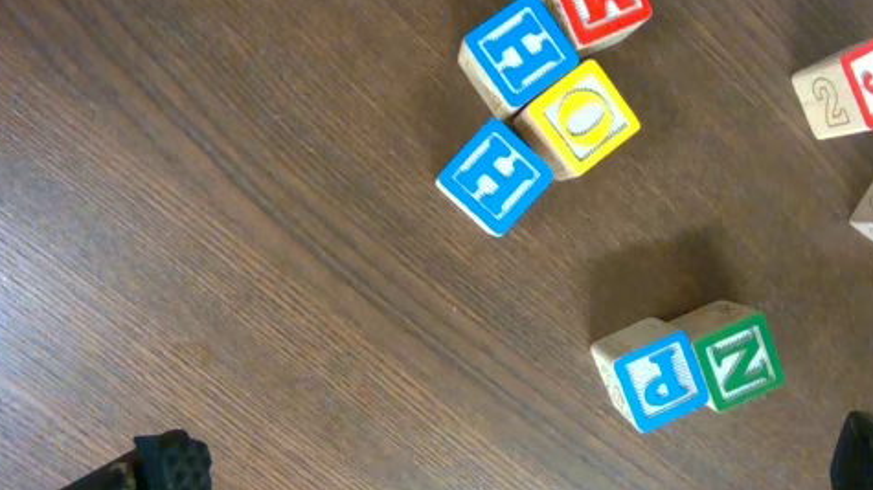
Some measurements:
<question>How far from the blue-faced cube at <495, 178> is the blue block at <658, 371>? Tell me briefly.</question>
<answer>3.6 inches</answer>
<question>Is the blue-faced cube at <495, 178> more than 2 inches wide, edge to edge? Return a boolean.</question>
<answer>false</answer>
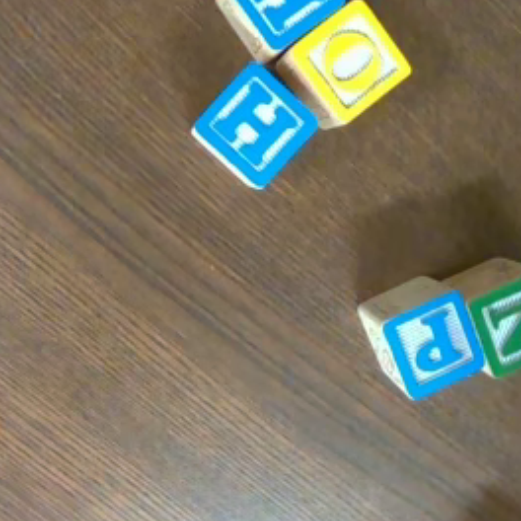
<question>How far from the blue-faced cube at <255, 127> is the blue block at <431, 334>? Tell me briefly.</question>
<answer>3.6 inches</answer>
